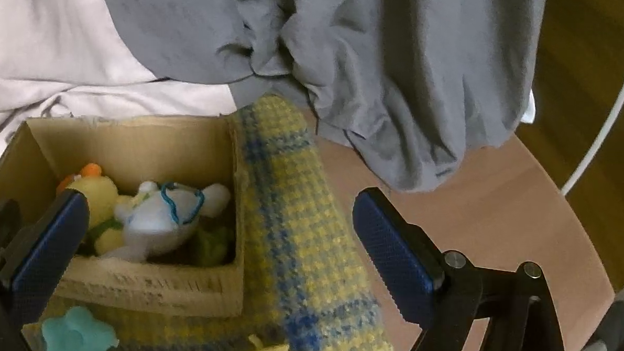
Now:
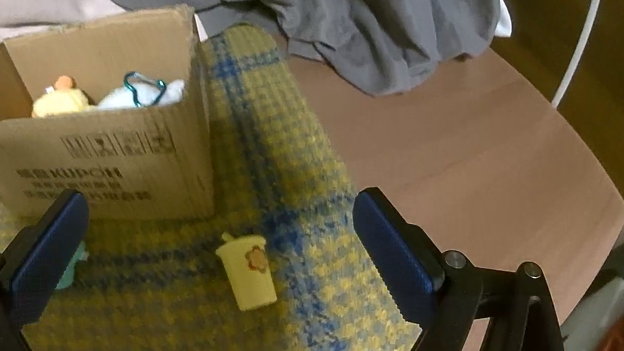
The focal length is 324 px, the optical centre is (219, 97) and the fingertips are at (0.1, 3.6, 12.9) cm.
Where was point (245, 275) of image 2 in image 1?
out of view
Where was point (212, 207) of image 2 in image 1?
[241, 310]
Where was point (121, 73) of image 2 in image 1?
[155, 168]
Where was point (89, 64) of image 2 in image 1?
[120, 155]
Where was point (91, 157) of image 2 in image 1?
[136, 286]
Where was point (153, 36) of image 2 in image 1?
[194, 143]
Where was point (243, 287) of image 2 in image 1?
out of view
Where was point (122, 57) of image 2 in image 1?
[157, 154]
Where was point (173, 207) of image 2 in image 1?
[204, 310]
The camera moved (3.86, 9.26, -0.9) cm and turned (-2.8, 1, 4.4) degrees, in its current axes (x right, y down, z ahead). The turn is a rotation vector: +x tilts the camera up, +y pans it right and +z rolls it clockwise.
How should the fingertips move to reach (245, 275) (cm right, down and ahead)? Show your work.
Same point in image 1: out of view, so can't triangulate
Estimated depth ≈ 21.8 cm
Right of the camera ≈ 1.9 cm
Down from the camera ≈ 13.4 cm
From the fingertips = (right, down, depth) − fingertips = (1.9, 13.4, 21.8) − (0.1, 3.6, 12.9) = (1.8, 9.8, 8.9) cm
If I closed now, would that point be between the fingertips? no
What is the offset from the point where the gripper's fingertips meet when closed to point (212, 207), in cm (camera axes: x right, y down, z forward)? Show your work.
Same point in image 1: (241, 310)
Lens distortion: too large to triangulate
Estimated depth ≈ 28.5 cm
Right of the camera ≈ -0.7 cm
Down from the camera ≈ 10.0 cm
From the fingertips = (right, down, depth) − fingertips = (-0.7, 10.0, 28.5) − (0.1, 3.6, 12.9) = (-0.8, 6.4, 15.6) cm
If I closed now, would that point be between the fingertips? no
